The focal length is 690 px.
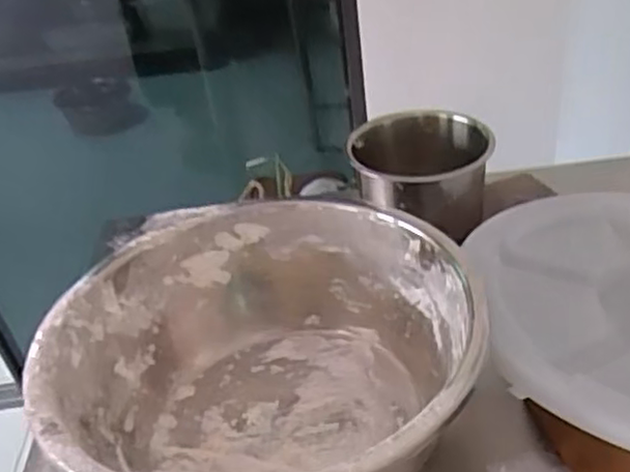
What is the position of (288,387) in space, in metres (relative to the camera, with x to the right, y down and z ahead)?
(-0.023, 0.139, 0.629)

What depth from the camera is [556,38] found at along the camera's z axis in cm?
138.2

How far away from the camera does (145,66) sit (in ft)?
9.27

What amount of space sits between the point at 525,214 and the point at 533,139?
0.97 m

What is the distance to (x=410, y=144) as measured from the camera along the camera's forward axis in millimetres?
805

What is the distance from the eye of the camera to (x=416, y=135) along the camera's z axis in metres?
0.80

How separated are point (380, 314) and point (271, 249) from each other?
0.391 feet

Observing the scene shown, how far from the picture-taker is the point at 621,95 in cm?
144.7

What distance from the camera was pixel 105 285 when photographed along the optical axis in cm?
59.2

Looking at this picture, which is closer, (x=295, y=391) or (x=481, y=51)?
(x=295, y=391)

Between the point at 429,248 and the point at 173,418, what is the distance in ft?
0.88

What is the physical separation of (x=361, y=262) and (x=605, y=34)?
0.98m

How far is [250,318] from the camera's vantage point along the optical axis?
0.67 meters

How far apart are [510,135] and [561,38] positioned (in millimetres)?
281

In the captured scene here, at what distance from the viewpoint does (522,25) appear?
138.4 centimetres

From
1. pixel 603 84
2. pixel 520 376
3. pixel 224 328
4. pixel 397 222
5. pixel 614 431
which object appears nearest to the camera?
pixel 614 431

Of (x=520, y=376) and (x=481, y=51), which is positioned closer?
(x=520, y=376)

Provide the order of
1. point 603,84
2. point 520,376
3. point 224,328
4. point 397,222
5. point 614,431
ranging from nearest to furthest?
point 614,431, point 520,376, point 397,222, point 224,328, point 603,84

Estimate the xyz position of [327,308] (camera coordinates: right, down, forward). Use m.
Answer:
(0.013, 0.071, 0.671)

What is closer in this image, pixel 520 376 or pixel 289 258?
pixel 520 376

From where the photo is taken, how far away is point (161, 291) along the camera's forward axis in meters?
0.64

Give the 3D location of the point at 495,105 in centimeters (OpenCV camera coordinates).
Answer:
(41.4, -29.9, 156.9)

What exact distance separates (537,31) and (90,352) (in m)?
1.14
